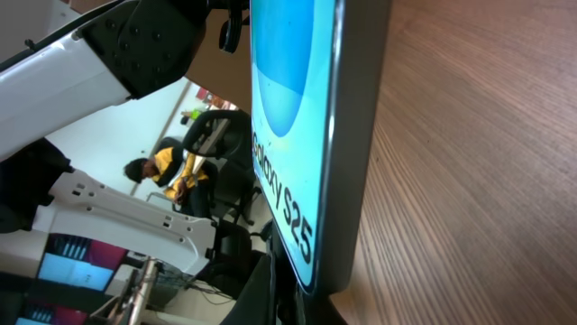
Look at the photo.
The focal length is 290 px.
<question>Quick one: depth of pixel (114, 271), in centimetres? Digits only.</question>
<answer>152.6</answer>
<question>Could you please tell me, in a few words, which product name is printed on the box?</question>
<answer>Galaxy S25</answer>
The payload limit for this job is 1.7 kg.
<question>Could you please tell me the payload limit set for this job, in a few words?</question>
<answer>1.7 kg</answer>
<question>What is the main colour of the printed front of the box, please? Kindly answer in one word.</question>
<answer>Blue</answer>
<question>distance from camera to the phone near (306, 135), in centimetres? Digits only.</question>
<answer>5.1</answer>
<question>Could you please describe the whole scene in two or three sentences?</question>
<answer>A box with a printed front is seen close up beside a brown wood-grain surface. Parts of a robot arm are on the left, and the view is tilted. In the background there is a seated person, along with chairs and lit screens.</answer>
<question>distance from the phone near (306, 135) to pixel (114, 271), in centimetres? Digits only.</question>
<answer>182.4</answer>
